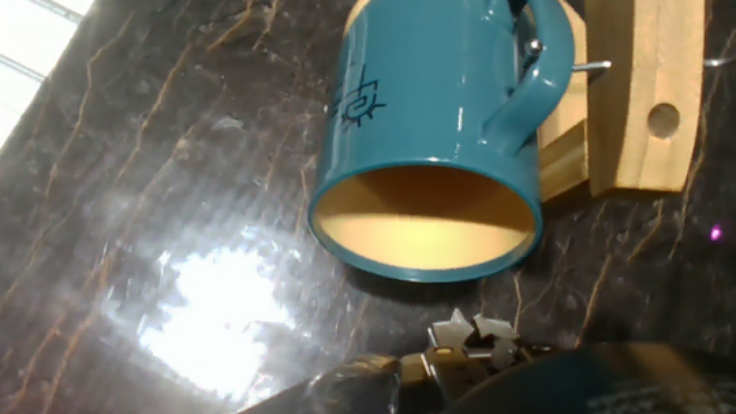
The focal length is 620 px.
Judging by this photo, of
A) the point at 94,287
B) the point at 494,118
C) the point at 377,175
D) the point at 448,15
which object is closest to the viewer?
the point at 494,118

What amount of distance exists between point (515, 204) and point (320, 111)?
19.2 centimetres

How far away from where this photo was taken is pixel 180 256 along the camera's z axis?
0.363 meters

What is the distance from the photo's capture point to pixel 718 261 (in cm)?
39.9

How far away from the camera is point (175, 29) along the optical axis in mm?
387

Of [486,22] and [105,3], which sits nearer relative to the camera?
[486,22]

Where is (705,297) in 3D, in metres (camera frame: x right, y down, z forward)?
(0.212, 0.057, 0.393)

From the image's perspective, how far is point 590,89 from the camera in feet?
0.642

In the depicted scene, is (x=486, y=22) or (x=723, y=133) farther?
(x=723, y=133)

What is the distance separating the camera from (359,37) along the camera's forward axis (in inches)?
9.17

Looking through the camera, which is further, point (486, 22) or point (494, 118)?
point (486, 22)

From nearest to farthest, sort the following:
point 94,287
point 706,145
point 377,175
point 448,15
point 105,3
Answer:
point 448,15 < point 377,175 < point 94,287 < point 105,3 < point 706,145

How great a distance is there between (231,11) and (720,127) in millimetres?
331

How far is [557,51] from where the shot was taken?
0.595 ft

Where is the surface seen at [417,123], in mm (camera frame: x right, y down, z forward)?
(15, -26, 193)

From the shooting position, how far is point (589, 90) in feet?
0.642

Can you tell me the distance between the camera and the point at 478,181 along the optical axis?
25.7cm

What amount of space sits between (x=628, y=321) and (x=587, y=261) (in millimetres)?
44

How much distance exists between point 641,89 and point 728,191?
0.288m

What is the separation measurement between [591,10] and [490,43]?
0.033 meters

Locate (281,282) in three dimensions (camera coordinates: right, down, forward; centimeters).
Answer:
(-5.1, 4.5, 36.7)

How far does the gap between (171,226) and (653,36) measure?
0.282 metres

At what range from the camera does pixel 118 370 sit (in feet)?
1.142
